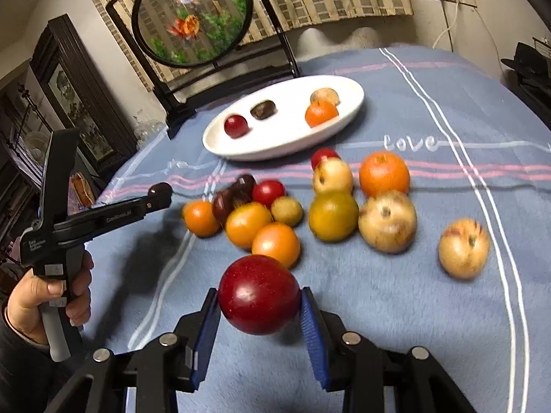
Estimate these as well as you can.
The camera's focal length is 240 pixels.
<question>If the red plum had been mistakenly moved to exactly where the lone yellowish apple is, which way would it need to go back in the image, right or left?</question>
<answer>Left.</answer>
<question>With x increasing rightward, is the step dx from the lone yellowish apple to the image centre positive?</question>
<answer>No.</answer>
